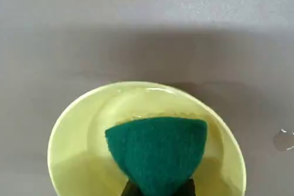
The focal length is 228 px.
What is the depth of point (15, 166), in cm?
19.9
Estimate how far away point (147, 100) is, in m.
0.156
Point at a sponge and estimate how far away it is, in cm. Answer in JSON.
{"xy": [155, 152], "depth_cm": 12.9}
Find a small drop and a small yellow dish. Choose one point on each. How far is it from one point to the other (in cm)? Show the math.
Small drop: pixel (285, 139), depth: about 16.4 cm
Small yellow dish: pixel (74, 169), depth: about 15.4 cm
Offset in the image plane: about 15.1 cm
Depth offset = 16.4 - 15.4 = 1.0 cm
Straight-line distance = sqrt(offset in the image plane^2 + depth offset^2) = sqrt(15.1^2 + 1.0^2) = 15.1 cm
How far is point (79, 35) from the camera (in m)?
0.154
